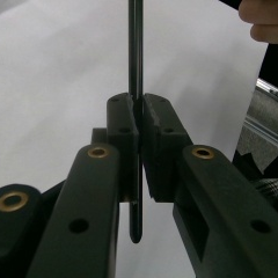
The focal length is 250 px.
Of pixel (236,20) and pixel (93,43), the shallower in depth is pixel (93,43).
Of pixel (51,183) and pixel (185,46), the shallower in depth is pixel (51,183).
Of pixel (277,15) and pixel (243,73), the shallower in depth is pixel (277,15).
